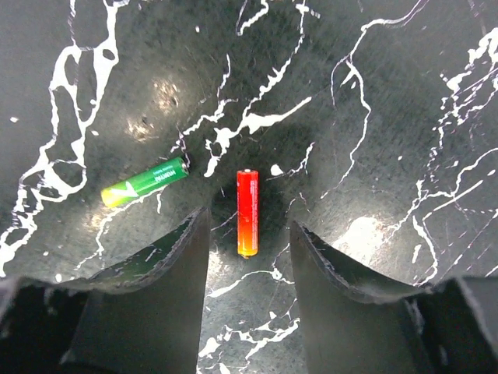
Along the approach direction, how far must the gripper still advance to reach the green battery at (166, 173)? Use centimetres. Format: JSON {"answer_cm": 1.9}
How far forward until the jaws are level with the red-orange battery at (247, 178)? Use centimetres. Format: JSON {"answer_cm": 1.8}
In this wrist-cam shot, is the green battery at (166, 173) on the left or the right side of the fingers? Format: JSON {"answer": "left"}
